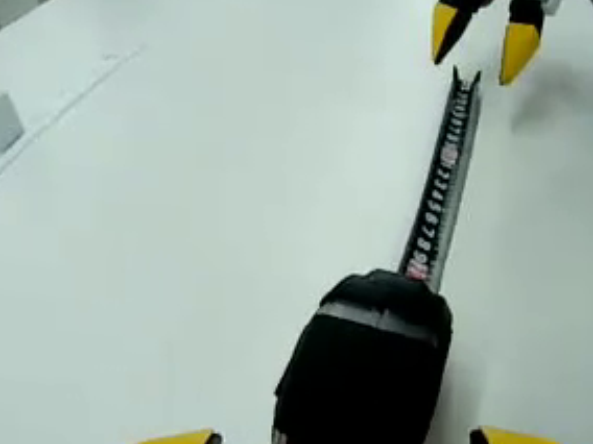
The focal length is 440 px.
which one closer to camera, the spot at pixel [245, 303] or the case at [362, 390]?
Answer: the case at [362, 390]
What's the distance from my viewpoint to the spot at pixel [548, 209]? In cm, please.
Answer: 24.9 cm
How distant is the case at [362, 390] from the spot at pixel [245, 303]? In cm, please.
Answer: 12.9 cm
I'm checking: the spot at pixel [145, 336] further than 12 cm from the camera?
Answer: yes
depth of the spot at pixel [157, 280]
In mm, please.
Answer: 245 mm
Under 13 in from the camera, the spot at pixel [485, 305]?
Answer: yes
